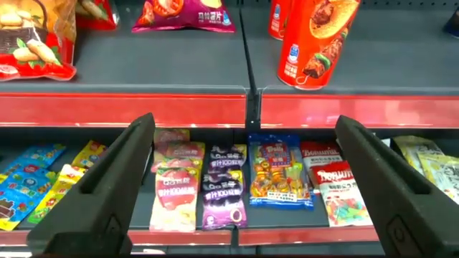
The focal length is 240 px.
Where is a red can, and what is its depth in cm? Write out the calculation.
Pixel: (311, 39)
Endpoints: (284, 32), (341, 47)
Apparent size = √((341 − 284)² + (47 − 32)²) = 59 px
True size ≈ 6.1 cm
Distance from the camera = focal length × true size ÷ apparent size = 240 × 6.1 ÷ 59 = 24.8 cm
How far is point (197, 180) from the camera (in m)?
0.599
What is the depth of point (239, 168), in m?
0.640
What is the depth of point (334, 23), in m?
0.222
